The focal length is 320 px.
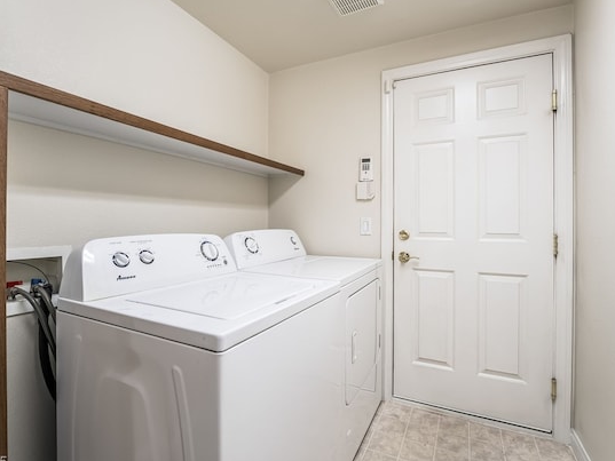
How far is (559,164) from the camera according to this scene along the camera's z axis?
170 cm

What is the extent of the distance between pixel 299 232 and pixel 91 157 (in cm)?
138

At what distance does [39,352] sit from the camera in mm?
1132

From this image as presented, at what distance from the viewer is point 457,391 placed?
1.93 metres

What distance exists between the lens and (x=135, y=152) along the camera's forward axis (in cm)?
151

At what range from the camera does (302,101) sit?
2.38 metres

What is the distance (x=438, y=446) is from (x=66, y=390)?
1.68 metres

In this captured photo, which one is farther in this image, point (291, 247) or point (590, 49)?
point (291, 247)

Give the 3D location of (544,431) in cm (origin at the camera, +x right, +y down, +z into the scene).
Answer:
(129, 110, 174)

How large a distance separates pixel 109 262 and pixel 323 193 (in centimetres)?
151

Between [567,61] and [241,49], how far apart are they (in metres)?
1.88

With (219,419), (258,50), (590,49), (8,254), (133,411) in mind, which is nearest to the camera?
(219,419)

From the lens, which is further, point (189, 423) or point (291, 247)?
point (291, 247)

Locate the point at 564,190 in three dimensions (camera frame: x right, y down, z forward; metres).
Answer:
(1.35, -0.21, 1.69)

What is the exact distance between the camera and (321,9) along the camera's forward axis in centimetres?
174

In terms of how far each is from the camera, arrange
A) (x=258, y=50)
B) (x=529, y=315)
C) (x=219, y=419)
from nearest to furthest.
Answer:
(x=219, y=419), (x=529, y=315), (x=258, y=50)

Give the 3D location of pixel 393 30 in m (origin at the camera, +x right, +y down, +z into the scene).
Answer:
(0.51, -1.20, 1.93)

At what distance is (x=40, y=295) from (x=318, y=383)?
3.33ft

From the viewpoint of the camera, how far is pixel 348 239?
7.29 ft

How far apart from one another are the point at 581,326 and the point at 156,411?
1.90 meters

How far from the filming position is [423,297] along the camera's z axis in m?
2.02

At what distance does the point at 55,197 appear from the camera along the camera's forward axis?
120cm

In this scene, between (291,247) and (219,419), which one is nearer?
(219,419)
